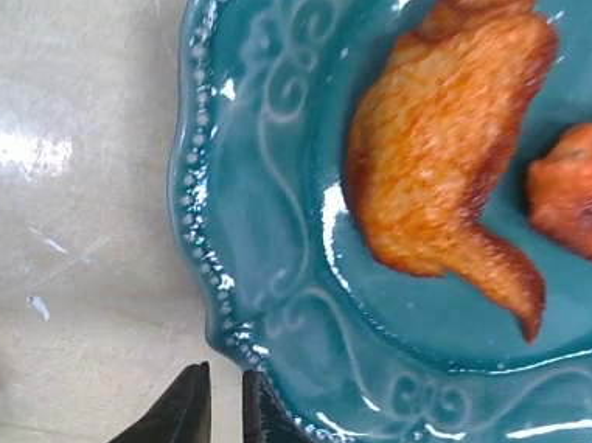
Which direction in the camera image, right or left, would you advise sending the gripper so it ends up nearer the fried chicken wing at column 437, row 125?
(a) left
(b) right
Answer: (b)
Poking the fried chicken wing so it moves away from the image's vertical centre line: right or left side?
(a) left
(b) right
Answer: (a)
